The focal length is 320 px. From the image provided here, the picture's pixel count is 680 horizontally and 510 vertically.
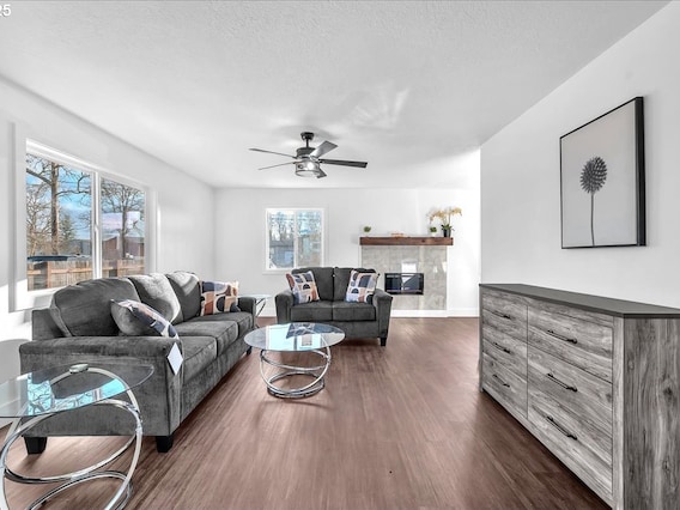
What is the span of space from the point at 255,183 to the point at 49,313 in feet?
13.8

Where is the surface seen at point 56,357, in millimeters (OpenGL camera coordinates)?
(-1713, -618, -1956)

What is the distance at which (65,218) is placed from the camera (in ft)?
10.2

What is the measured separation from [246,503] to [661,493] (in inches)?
74.3

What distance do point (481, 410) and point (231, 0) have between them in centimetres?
313

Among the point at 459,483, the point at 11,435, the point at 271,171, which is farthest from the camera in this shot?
the point at 271,171

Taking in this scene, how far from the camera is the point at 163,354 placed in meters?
1.95

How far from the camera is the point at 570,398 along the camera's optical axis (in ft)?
5.76

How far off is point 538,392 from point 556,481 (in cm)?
47

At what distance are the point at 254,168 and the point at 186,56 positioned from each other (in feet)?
9.01

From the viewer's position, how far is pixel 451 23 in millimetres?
1796

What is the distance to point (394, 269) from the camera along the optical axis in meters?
6.30

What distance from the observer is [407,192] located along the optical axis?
6.41m

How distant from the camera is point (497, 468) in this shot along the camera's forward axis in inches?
72.7

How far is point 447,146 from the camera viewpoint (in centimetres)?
394

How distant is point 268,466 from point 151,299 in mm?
1929

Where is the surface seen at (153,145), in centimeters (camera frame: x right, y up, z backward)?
(-221, 130, -384)

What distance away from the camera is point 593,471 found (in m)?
1.59

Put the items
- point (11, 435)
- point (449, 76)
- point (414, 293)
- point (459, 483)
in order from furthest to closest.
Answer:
1. point (414, 293)
2. point (449, 76)
3. point (459, 483)
4. point (11, 435)

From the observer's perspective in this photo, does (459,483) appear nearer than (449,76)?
Yes

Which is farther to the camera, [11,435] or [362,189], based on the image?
[362,189]

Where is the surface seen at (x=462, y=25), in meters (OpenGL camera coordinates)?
(0.69, 1.28, -1.82)

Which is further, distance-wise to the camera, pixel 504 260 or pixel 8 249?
pixel 504 260
